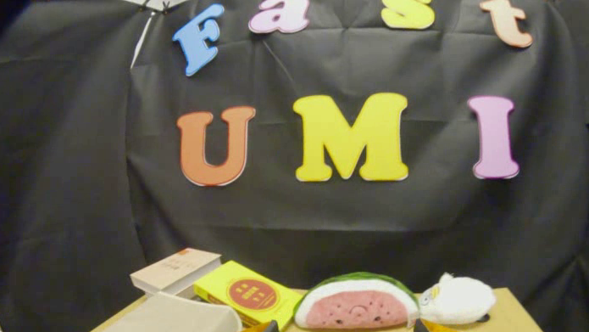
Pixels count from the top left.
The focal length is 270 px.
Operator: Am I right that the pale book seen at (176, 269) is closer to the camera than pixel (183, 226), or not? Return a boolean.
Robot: true
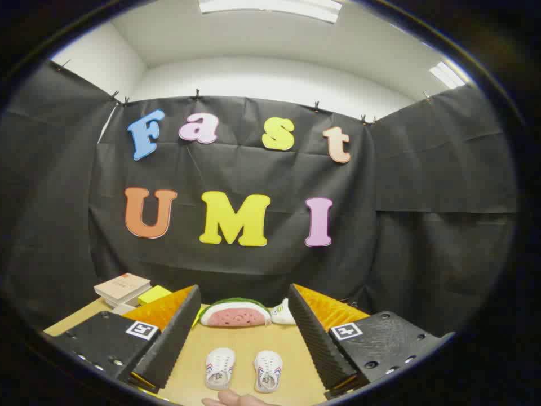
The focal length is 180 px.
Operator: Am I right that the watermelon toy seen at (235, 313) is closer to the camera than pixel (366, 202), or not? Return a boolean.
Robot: true
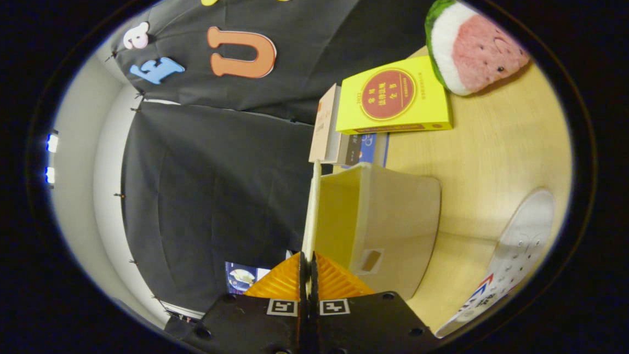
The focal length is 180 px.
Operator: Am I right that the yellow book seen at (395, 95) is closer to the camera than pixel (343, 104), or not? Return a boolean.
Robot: true
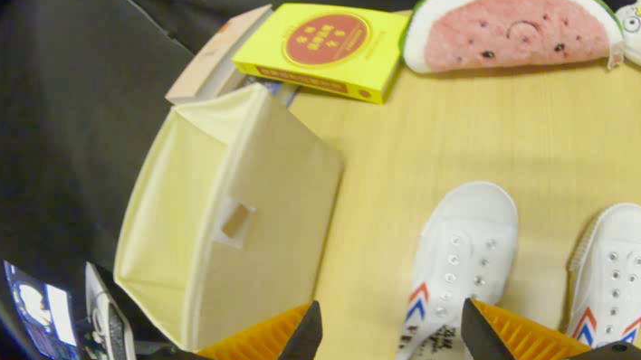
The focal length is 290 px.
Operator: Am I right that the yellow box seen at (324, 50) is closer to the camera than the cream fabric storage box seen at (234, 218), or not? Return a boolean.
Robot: false
